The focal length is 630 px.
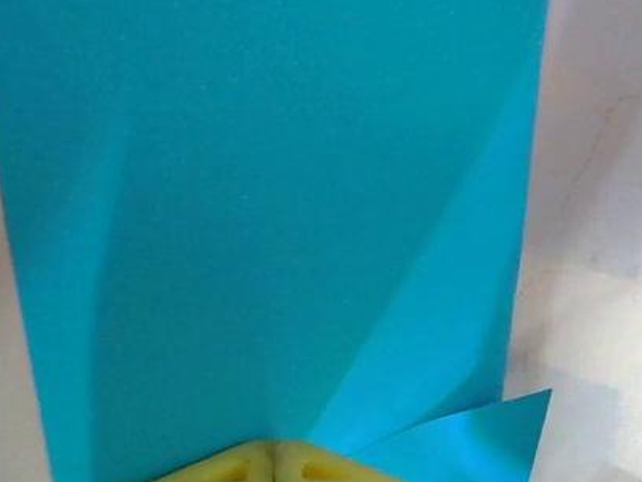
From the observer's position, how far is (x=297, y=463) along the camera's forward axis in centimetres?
8.2

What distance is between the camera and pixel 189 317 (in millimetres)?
77

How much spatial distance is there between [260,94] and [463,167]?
2.09 inches

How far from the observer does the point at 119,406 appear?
0.235 ft

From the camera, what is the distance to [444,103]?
0.354 ft

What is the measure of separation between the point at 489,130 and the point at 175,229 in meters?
0.073

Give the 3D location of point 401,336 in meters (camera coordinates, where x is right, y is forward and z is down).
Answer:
(0.014, 0.114, 0.017)

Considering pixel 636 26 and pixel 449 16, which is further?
pixel 636 26

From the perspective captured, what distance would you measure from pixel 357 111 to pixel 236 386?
0.140 feet

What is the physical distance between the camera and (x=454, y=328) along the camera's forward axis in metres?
0.127

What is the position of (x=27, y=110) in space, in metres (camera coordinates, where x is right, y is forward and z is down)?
(-0.028, 0.056, -0.012)

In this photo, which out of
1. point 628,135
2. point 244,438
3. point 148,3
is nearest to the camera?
point 148,3

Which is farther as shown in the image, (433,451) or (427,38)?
(433,451)

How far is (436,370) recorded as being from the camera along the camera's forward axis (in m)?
0.126

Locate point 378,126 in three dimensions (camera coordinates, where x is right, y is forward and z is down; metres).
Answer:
(0.008, 0.096, -0.017)

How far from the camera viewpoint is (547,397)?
16.6 centimetres

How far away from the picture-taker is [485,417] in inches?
5.74

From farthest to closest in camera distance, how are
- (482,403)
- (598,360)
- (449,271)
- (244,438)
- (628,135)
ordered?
(598,360) > (628,135) > (482,403) > (449,271) > (244,438)

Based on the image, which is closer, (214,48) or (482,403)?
(214,48)

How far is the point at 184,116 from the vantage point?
6.9 centimetres

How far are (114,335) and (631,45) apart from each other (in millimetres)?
152

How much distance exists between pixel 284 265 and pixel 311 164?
0.57 inches
